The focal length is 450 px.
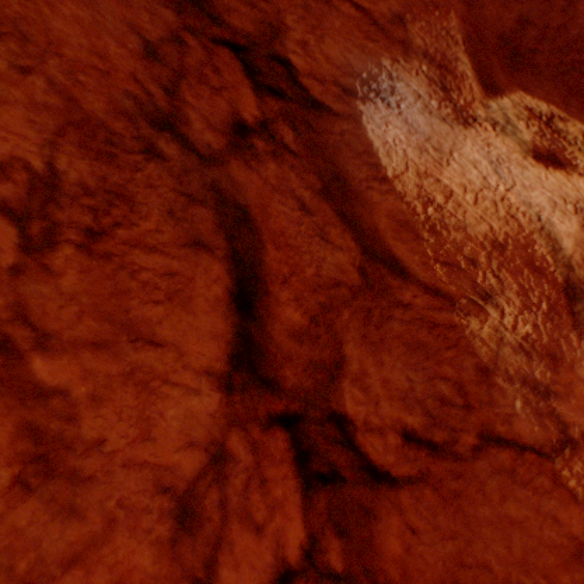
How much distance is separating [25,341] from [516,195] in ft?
10.8

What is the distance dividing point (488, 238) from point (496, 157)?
0.84m

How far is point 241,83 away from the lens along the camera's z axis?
2944mm

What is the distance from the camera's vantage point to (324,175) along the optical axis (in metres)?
2.95

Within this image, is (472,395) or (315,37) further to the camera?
(315,37)

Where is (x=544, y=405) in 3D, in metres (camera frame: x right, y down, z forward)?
(1.57, 0.72, 2.78)

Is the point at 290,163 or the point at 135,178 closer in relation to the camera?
the point at 135,178

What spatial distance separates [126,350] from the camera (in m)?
1.78

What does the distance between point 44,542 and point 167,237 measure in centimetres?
129

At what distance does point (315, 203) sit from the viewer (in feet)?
9.03

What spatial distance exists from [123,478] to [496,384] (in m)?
2.22

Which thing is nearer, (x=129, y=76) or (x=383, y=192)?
(x=129, y=76)

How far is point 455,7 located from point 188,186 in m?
3.48

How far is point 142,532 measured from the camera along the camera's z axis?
162cm

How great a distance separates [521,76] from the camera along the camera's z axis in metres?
4.39

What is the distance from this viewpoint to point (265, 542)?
6.44 ft

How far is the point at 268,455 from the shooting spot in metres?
2.10

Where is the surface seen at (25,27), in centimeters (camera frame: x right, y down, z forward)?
(-119, -117, 208)

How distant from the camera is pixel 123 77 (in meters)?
2.34

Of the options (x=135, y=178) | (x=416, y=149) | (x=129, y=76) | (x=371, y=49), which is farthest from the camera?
(x=371, y=49)

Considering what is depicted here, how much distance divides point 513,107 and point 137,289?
3687 mm

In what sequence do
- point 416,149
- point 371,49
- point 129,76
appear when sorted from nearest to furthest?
point 129,76, point 416,149, point 371,49

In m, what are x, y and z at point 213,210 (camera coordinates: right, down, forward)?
(-0.39, -0.39, 2.24)
